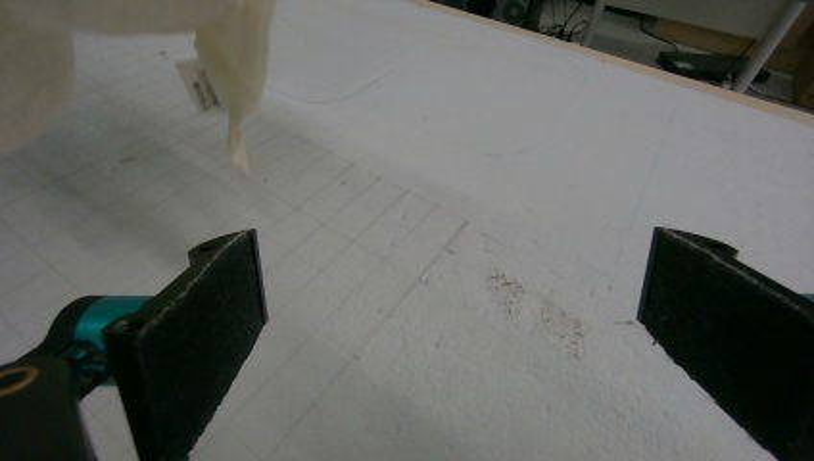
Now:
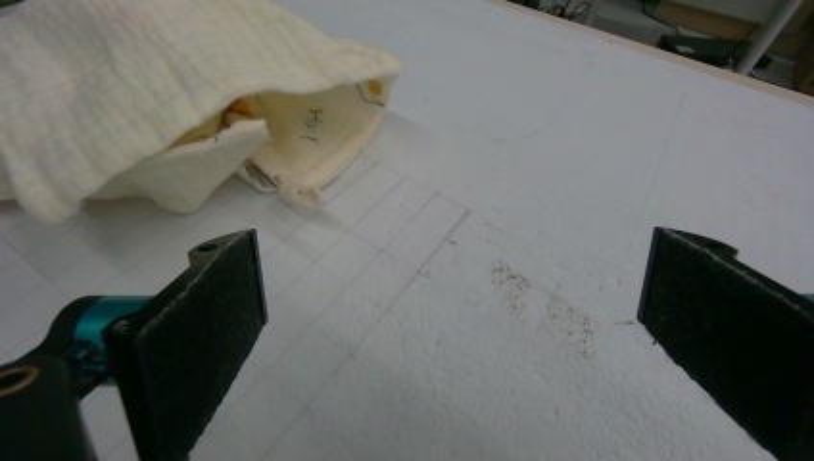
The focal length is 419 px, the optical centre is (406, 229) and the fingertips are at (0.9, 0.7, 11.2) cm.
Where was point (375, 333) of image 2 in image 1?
[378, 336]
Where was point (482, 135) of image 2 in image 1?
[479, 151]
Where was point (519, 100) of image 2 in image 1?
[514, 118]
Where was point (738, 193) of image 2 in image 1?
[727, 204]
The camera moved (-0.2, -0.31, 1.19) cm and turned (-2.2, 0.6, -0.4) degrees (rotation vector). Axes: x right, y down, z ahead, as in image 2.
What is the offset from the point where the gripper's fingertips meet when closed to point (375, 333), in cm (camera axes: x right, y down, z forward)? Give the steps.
In image 1: (378, 336)
Lens distortion: small
With the camera's turn undone = (378, 336) rotated by (2.2, -0.6, 0.4) degrees = (373, 319)
Shift in y = 319 − 333 = -14 px
Pixels from centre = 319 − 229 = 90 px
Depth = (focal length × move down − pixels from centre × move ahead) ÷ shift = (419 × (-0.31) − 90 × 1.19) ÷ (-14) = (-129.89 − 107.1) ÷ (-14) = -236.99 ÷ (-14) = 16.9 cm
Right of the camera = (x − centre x) × depth ÷ focal length = (375 − 406) × 16.9 ÷ 419 = -1.3 cm
Down from the camera = (y − centre y) × depth ÷ focal length = (333 − 229) × 16.9 ÷ 419 = 4.2 cm
From the fingertips = (right, down, depth) − fingertips = (-1.3, 4.2, 16.9) − (0.9, 0.7, 11.2) = (-2.2, 3.5, 5.7) cm
Would the fingertips close on that exact spot? no
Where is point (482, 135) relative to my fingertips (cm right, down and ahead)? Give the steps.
In image 1: (479, 151)
Lens distortion: small
With the camera's turn undone = (479, 151) rotated by (2.2, -0.6, 0.4) degrees = (476, 135)
Shift in x = 476 − 482 = -6 px, too small to triangulate
Depth by eye ≈ 25.5 cm
Right of the camera = (x − centre x) × depth ÷ focal length = (482 − 406) × 25.5 ÷ 419 = 4.6 cm
Down from the camera = (y − centre y) × depth ÷ focal length = (135 − 229) × 25.5 ÷ 419 = -5.7 cm
From the fingertips = (right, down, depth) − fingertips = (4.6, -5.7, 25.5) − (0.9, 0.7, 11.2) = (3.7, -6.4, 14.3) cm
Would the fingertips close on that exact spot? no
